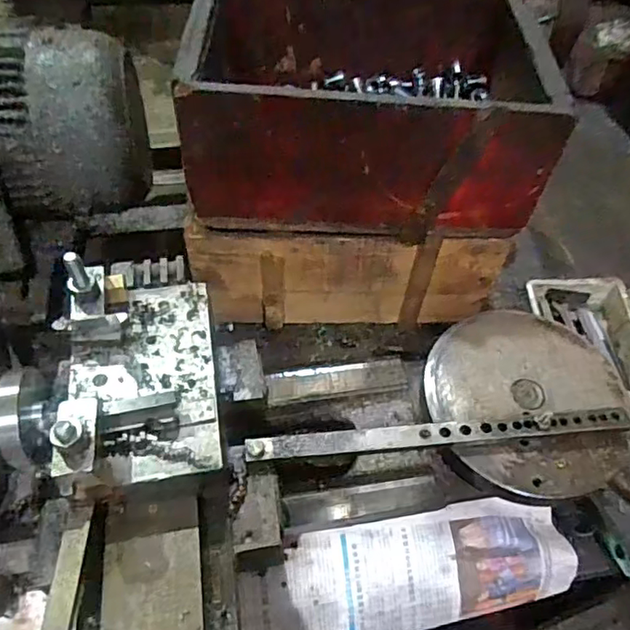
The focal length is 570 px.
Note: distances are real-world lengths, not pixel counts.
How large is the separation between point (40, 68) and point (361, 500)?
1.674 feet

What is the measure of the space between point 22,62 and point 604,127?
2012 millimetres

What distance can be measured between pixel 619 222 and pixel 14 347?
6.567 feet

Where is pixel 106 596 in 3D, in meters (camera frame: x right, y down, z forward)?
(-0.145, 0.195, 0.398)

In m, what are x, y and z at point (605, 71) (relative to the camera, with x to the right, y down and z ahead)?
(1.213, -1.015, 2.378)

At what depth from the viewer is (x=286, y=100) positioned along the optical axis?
1.617 ft

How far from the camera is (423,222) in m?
0.584

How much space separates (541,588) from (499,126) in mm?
439

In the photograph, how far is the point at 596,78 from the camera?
240.0 cm

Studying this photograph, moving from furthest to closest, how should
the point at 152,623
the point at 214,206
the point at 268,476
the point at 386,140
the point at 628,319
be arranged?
the point at 628,319, the point at 214,206, the point at 386,140, the point at 268,476, the point at 152,623

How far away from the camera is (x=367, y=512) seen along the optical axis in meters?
0.482

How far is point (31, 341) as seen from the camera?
2.215ft

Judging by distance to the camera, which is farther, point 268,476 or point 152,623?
point 268,476

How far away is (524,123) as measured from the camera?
0.498m

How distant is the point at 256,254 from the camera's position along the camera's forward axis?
63.0 cm

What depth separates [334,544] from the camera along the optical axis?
1.776 feet

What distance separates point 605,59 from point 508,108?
2.335 metres

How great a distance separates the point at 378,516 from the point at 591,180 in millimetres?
1964

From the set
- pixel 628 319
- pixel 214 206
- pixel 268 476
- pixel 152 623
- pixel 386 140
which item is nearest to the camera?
pixel 152 623

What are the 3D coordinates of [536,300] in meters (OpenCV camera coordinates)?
(0.284, -0.018, 0.728)

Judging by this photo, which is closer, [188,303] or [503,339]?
[188,303]

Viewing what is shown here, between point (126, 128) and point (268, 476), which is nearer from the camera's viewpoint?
point (268, 476)

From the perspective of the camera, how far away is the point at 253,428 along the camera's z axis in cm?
58.5
